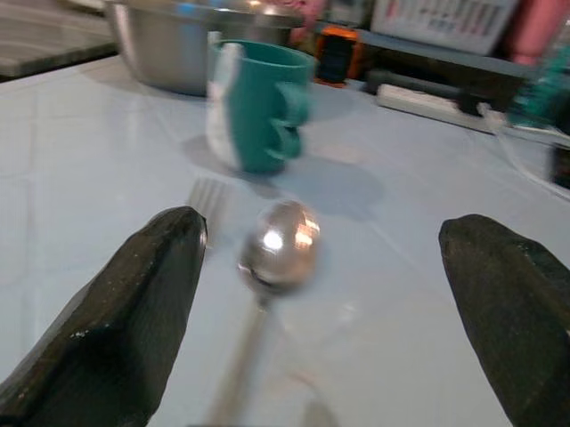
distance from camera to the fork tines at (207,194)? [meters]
~0.271 meters
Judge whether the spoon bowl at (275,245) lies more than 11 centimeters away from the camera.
Yes
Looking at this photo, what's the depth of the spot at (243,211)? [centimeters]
~25.9 centimeters
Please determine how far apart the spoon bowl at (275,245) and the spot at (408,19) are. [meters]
~0.568 meters
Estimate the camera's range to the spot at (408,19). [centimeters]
~60.2 centimeters
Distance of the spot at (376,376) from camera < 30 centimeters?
Yes
